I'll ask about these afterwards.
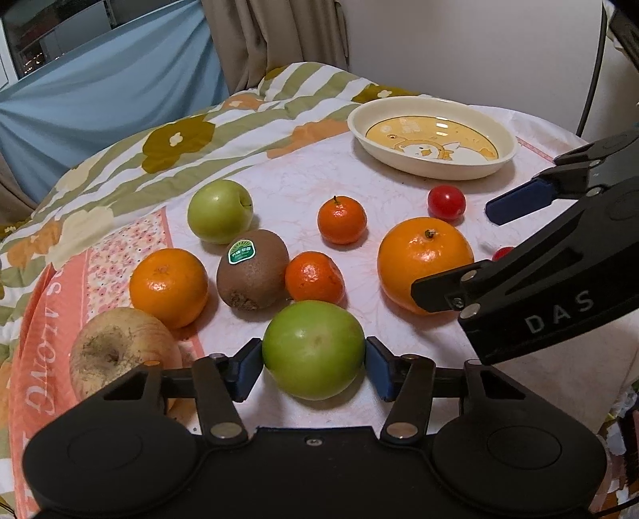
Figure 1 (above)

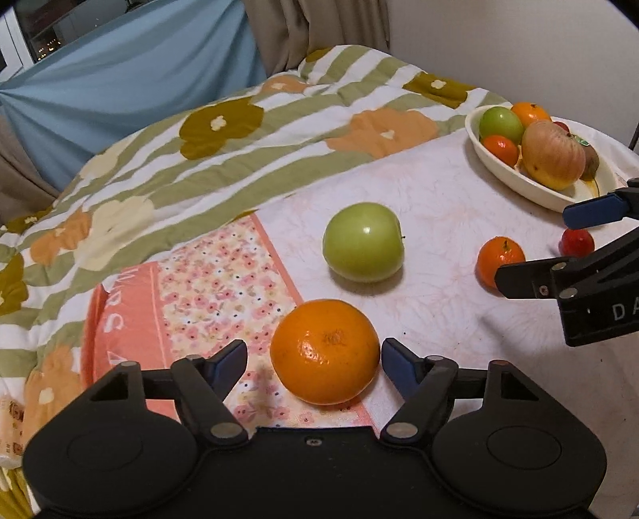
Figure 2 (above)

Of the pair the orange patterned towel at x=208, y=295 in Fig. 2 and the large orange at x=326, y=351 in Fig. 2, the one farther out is the orange patterned towel.
